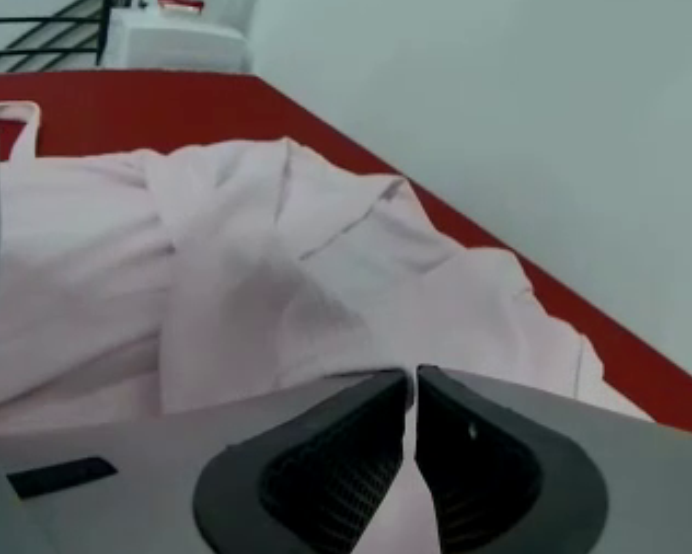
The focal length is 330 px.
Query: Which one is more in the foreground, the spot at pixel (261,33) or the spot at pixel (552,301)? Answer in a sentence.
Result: In the depth comparison of the spot at pixel (261,33) and the spot at pixel (552,301), the closer one is the spot at pixel (552,301).
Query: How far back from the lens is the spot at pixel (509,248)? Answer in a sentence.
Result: The picture puts the spot at pixel (509,248) at a depth of 417mm.
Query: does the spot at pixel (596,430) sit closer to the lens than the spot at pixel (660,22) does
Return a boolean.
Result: True
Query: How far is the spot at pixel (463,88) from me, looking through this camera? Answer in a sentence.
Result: The spot at pixel (463,88) lies at roughly 390mm from the camera.
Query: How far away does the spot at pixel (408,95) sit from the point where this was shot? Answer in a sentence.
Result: The spot at pixel (408,95) sits 454mm from the camera.
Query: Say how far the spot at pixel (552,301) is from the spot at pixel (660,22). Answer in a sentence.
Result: The spot at pixel (660,22) lies at a distance from the spot at pixel (552,301) of about 355mm.
